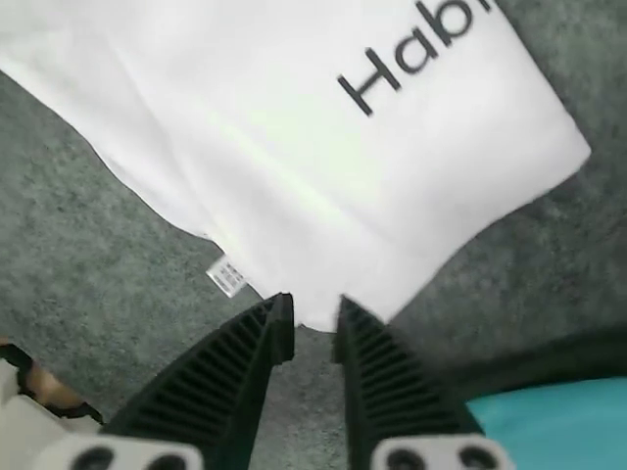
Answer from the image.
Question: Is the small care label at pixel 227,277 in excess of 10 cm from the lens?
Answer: yes

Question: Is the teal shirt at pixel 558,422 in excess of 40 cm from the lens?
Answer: no

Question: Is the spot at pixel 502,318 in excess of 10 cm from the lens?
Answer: yes

